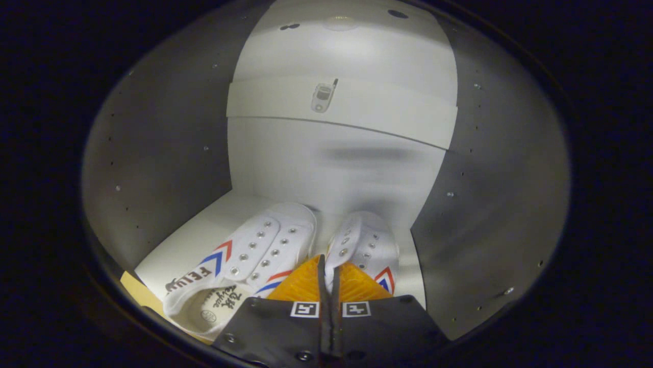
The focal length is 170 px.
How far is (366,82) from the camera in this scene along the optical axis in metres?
0.168

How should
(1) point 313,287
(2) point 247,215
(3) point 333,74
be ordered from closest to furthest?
(1) point 313,287 → (3) point 333,74 → (2) point 247,215

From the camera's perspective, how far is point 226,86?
0.186 metres

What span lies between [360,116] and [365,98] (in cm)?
2.9

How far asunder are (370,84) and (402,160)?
4.96 inches

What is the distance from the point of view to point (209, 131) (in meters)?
0.201

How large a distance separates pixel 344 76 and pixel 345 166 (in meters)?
0.145

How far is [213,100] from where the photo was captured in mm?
178

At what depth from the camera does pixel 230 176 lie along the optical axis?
0.283m

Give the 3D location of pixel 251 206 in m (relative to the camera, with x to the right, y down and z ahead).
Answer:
(-0.136, 0.031, 0.263)

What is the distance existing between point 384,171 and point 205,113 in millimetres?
293

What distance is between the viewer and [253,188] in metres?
0.284

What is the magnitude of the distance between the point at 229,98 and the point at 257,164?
14.9 cm

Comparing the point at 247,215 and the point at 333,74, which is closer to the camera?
the point at 333,74

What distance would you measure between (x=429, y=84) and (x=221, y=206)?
15.35 inches

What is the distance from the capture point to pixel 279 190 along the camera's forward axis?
275 mm

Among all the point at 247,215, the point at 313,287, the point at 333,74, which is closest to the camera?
the point at 313,287

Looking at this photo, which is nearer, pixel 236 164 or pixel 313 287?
pixel 313 287

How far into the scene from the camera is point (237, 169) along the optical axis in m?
0.271

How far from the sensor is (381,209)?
0.836 feet

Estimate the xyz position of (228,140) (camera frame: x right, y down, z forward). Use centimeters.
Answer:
(-18.0, -10.2, 24.3)

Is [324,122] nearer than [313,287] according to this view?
No

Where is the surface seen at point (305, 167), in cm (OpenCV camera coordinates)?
(-3.7, -3.9, 24.5)
